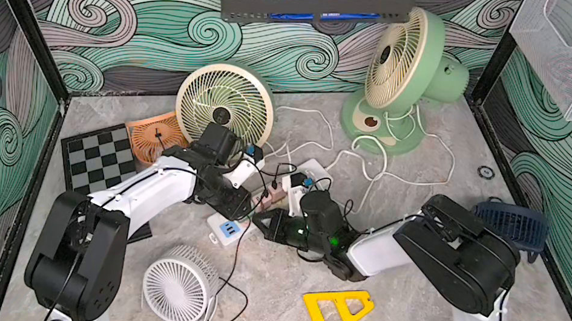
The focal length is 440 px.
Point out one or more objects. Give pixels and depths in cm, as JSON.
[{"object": "yellow triangle ruler", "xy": [348, 320], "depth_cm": 83.4}, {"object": "white round desk fan", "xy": [178, 289], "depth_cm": 78.7}, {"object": "cream green round fan", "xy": [214, 96], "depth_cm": 100.1}, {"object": "green pedestal desk fan", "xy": [408, 72], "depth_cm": 88.2}, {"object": "white cable of round fan", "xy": [287, 149], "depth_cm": 109.8}, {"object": "black cable of white fan", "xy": [229, 282], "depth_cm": 89.2}]
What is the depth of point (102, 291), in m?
0.50
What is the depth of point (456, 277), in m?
0.50
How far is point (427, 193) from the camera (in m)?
1.03
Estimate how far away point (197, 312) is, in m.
0.78
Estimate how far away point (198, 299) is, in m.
0.78
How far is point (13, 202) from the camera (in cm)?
104.0
